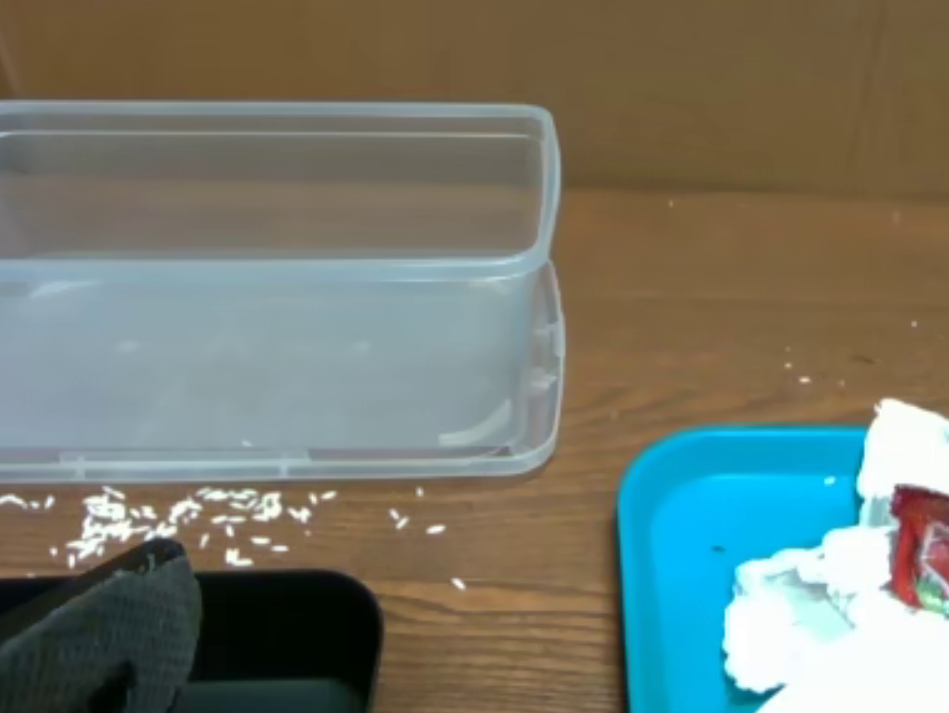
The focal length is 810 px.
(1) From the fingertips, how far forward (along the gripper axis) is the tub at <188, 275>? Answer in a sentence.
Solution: The approach-axis offset between the TCP and the tub at <188, 275> is 8.0 in.
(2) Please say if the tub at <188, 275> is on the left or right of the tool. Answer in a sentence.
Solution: With the gripper as reference, the tub at <188, 275> sits to the left.
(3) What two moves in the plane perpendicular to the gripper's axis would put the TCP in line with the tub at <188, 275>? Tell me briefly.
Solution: Go 5.9 in left and 2.0 in down.
